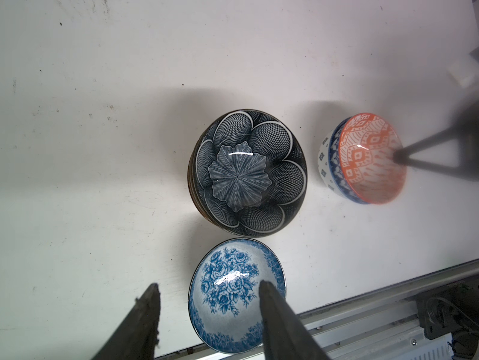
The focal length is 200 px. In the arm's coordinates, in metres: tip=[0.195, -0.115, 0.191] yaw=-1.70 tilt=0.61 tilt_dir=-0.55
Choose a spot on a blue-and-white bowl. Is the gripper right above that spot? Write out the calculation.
Blue-and-white bowl: at (327, 159)
Spot straight below the gripper: (175, 229)
Offset right in the image ≈ 0.198 m
Offset up in the image ≈ 0.088 m
Image right, in the arm's axes = (cos(yaw), sin(yaw)) = (cos(-1.70), sin(-1.70)) = (-0.129, -0.992)
Image up, in the arm's axes = (-sin(yaw), cos(yaw)) = (0.992, -0.129)
Move = offset right * image right + offset up * image up = 0.198 * (-0.129, -0.992) + 0.088 * (0.992, -0.129) = (0.062, -0.208) m
New position = tip + move = (0.195, -0.115) + (0.062, -0.208) = (0.257, -0.323) m
Length of the move = sqrt(0.062^2 + (-0.208)^2) = 0.217 m
Lined up (within 0.02 m)? 0.217 >= 0.02, so no
